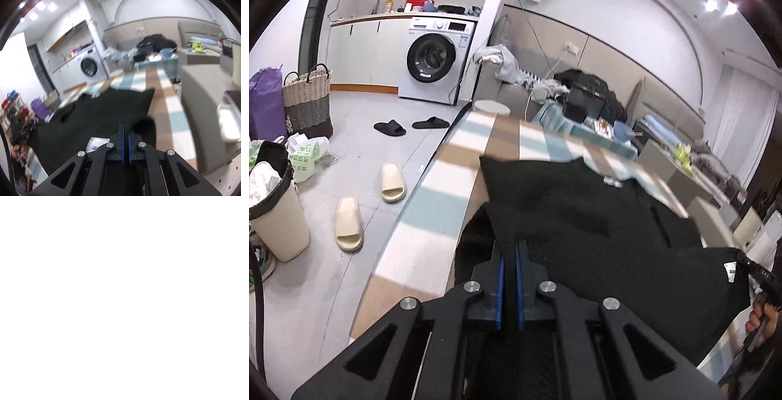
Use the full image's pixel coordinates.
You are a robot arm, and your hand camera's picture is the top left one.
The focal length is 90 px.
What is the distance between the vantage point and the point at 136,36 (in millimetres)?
2153

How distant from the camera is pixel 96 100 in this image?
1.261ft

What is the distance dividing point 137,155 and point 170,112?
20.0 cm

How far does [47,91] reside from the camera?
8.087 ft

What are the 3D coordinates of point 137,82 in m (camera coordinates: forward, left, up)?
(0.438, -0.067, 0.102)

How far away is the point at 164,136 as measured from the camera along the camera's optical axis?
184mm

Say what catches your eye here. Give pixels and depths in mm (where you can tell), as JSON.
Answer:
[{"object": "garment", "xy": [98, 113]}, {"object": "grey cabinet", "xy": [200, 96], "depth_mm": 209}]

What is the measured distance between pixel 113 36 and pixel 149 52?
1712 millimetres

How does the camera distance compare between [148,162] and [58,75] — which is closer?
[148,162]

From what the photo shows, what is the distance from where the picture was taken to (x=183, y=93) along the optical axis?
1.208ft

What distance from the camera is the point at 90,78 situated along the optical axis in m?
2.36

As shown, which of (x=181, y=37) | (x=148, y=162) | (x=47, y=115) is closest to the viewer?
(x=148, y=162)

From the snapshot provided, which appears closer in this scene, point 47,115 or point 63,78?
point 47,115

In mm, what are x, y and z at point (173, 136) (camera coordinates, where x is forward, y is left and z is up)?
(174, -110, -72)

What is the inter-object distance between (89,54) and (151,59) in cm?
160.6

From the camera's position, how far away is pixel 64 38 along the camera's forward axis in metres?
2.05

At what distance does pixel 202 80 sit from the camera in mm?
207

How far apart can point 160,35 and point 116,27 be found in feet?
4.34
